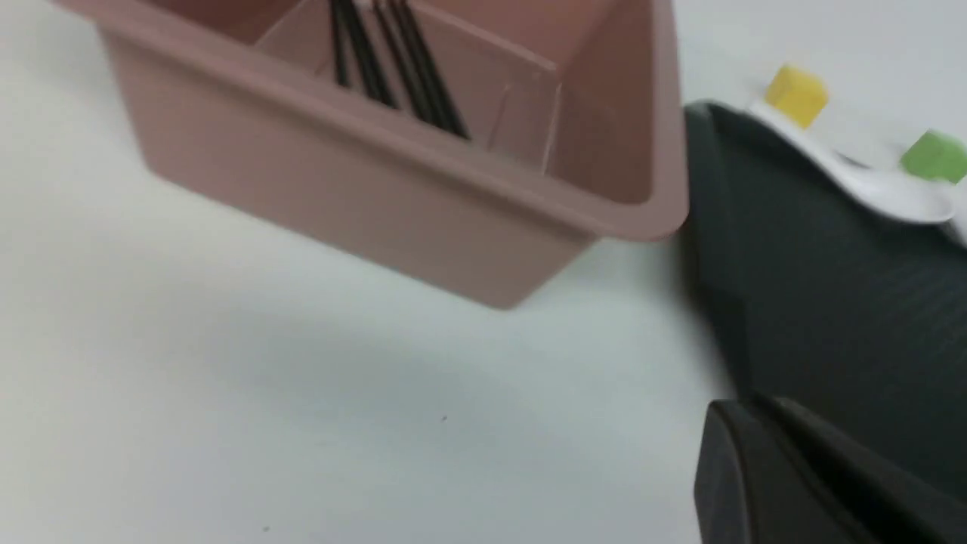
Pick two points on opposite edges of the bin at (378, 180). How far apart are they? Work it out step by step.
Real size ≈ 20.2 cm
Opposite edges: (142, 154), (684, 154)
Size in the image = 684 - 142 = 542 px
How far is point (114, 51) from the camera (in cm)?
20.4
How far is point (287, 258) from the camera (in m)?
0.27
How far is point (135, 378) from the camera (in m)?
0.22
